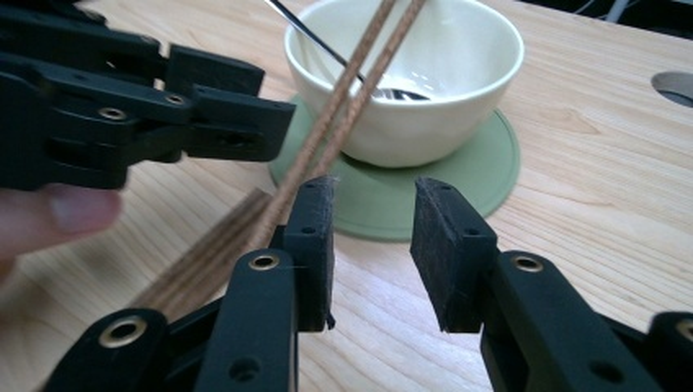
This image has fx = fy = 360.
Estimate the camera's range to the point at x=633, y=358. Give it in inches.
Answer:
1.9 in.
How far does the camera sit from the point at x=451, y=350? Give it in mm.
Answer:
151 mm.
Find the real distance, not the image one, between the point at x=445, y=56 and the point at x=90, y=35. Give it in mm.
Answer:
188 mm.
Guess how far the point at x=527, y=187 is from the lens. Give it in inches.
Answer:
8.2 in.
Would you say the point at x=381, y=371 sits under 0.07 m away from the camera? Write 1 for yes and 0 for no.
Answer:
0
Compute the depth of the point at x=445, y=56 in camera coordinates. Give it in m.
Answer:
0.227 m.
